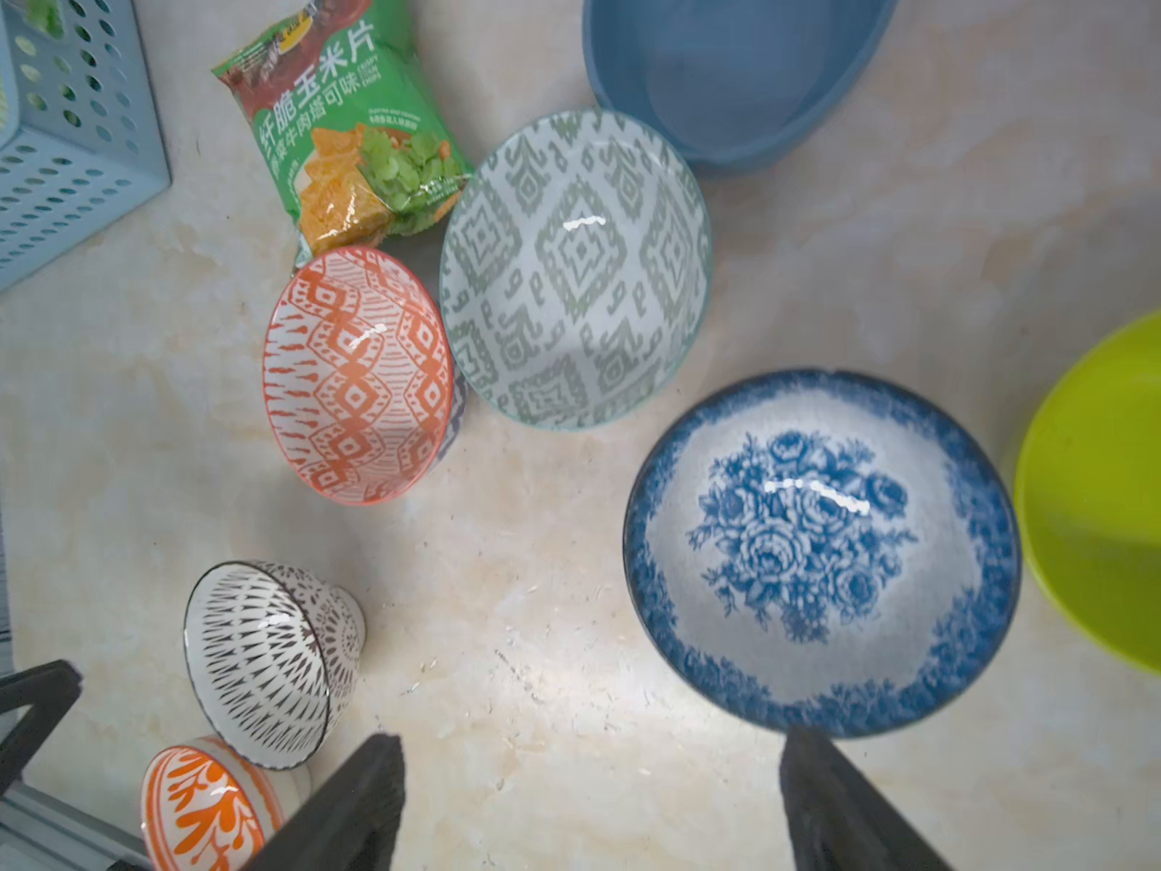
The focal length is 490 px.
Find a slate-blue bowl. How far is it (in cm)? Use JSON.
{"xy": [729, 74], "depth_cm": 21.6}
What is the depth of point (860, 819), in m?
0.069
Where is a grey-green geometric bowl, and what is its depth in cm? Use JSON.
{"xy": [579, 237], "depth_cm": 23.9}
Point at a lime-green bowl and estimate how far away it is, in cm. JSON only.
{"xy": [1154, 448], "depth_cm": 17.8}
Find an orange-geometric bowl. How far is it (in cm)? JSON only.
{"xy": [356, 355], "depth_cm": 28.4}
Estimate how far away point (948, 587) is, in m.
0.161
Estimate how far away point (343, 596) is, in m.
0.313
